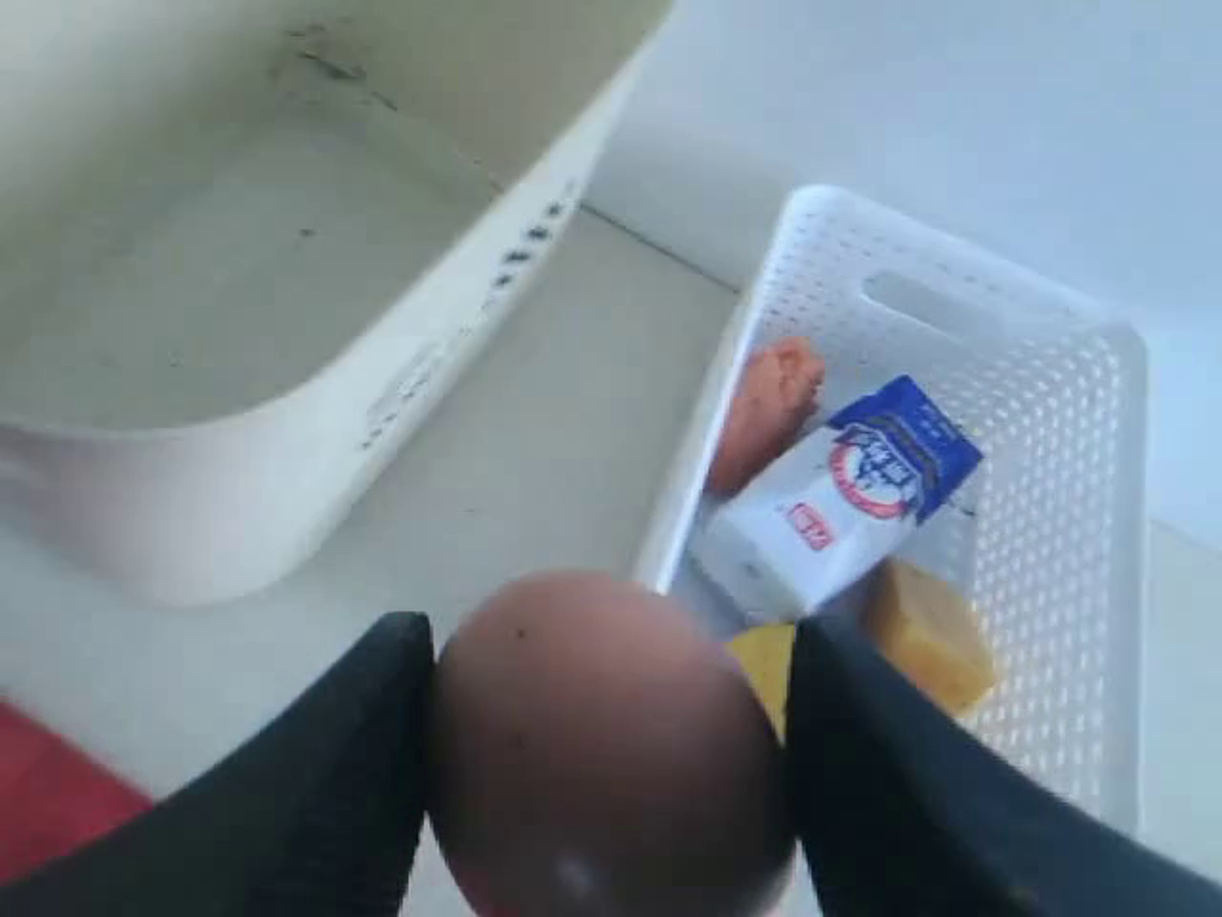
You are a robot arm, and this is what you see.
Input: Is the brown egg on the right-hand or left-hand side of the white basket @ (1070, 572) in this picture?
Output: left
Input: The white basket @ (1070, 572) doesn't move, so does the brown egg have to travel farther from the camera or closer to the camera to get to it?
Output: farther
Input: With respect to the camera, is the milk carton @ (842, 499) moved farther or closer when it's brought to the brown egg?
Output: closer
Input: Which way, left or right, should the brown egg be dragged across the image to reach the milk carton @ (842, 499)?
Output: right
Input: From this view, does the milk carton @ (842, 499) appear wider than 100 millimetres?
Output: no
